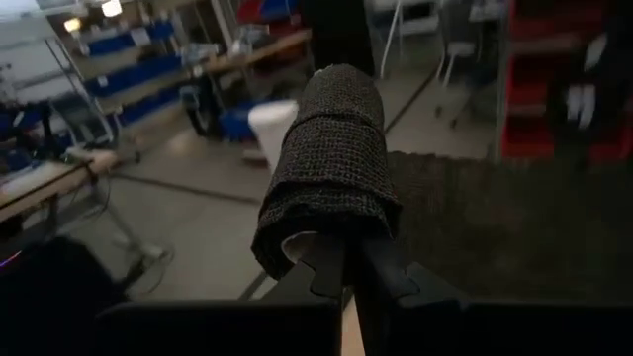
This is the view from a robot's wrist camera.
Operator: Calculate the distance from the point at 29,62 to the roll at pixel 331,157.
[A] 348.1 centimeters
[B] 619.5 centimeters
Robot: [B] 619.5 centimeters
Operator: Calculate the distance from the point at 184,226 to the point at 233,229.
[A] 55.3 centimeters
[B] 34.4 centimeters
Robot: [A] 55.3 centimeters
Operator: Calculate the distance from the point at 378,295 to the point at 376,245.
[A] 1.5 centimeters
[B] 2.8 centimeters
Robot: [A] 1.5 centimeters
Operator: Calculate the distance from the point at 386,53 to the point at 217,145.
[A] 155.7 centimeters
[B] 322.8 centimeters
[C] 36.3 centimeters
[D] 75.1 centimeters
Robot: [B] 322.8 centimeters
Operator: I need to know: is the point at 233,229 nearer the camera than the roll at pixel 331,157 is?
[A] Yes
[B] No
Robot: [B] No
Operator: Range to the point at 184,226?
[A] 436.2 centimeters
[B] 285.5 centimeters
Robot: [B] 285.5 centimeters
